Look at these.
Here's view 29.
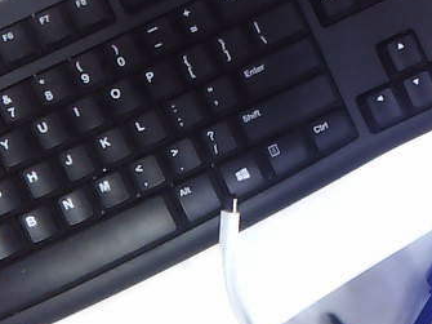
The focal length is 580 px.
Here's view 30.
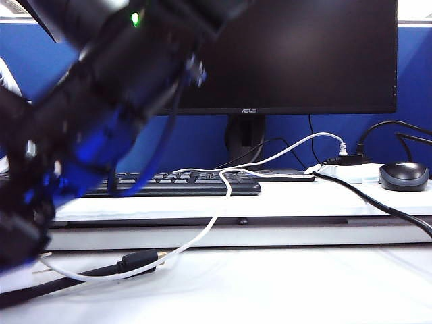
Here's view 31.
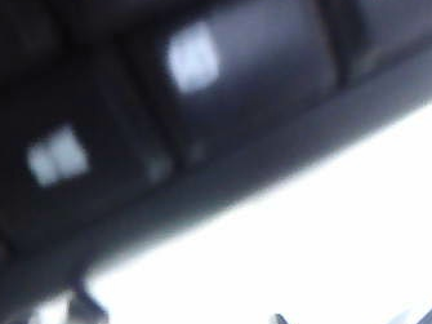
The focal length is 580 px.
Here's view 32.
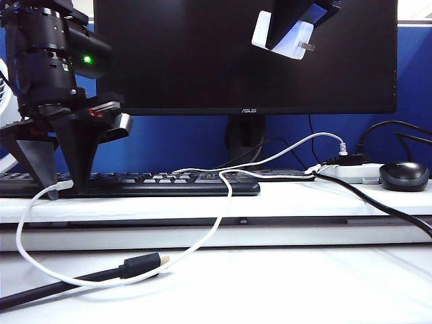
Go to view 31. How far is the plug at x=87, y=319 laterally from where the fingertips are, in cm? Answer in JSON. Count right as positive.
{"right_cm": -1.0}
